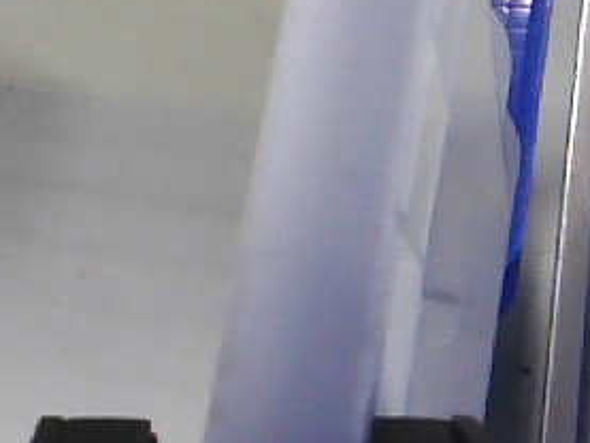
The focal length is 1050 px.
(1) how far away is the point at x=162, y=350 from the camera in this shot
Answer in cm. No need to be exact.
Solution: The point at x=162, y=350 sits about 33 cm away.
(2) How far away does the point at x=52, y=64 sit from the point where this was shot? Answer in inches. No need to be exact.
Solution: Depth: 13 in.
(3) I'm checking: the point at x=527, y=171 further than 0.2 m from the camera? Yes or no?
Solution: Yes
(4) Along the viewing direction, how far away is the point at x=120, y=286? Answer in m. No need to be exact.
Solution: The depth is 0.33 m.
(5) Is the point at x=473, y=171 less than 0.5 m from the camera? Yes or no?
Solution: Yes
